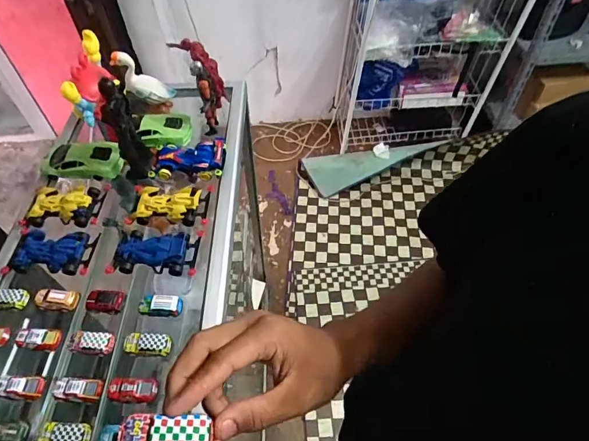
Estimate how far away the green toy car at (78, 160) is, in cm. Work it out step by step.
Endpoints: (45, 159), (124, 162)
Real size ≈ 15.7 cm
Size in the image = √((124 − 45)² + (162 − 159)²) = 79 px
Focal length ≈ 400 px
Depth = focal length × real size ÷ size in the image = 400 × 15.7 ÷ 79 = 79.5 cm
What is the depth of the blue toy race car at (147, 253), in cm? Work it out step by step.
Endpoints: (114, 251), (197, 255)
Real size ≈ 13.5 cm
Size in the image = √((197 − 114)² + (255 − 251)²) = 83 px
Depth = focal length × real size ÷ size in the image = 400 × 13.5 ÷ 83 = 65.1 cm
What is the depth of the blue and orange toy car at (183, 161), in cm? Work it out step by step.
Endpoints: (155, 160), (225, 156)
Real size ≈ 13.7 cm
Size in the image = √((225 − 155)² + (160 − 156)²) = 70 px
Depth = focal length × real size ÷ size in the image = 400 × 13.7 ÷ 70 = 78.3 cm
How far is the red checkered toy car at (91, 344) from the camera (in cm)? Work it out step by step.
Endpoints: (69, 339), (114, 346)
Real size ≈ 6.4 cm
Size in the image = √((114 − 69)² + (346 − 339)²) = 46 px
Depth = focal length × real size ÷ size in the image = 400 × 6.4 ÷ 46 = 55.7 cm
